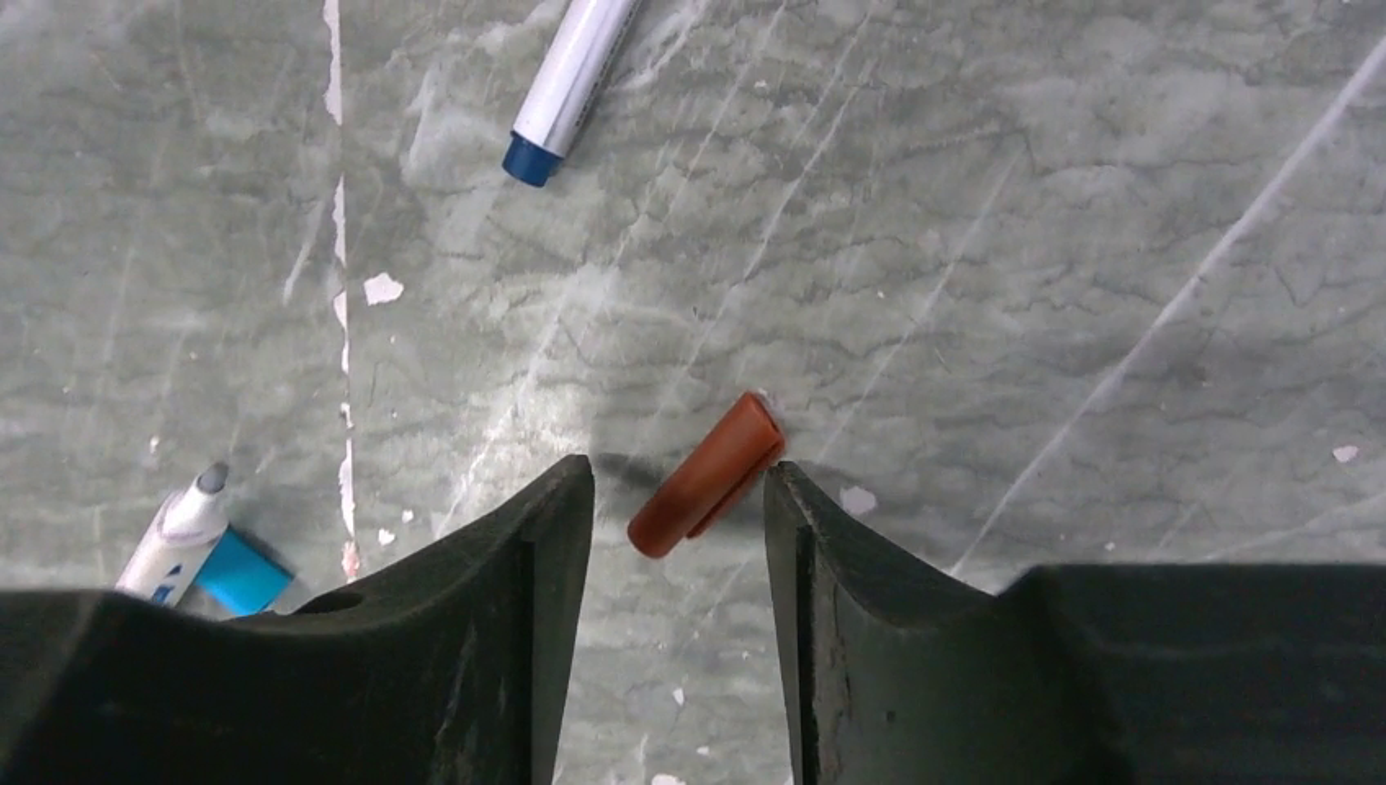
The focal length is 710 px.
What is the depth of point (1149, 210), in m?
0.132
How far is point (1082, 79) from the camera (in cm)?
12.7
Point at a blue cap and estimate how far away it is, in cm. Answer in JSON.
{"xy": [242, 579], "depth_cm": 16.7}
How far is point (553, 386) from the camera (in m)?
0.154
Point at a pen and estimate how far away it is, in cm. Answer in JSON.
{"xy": [556, 107], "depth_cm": 12.7}
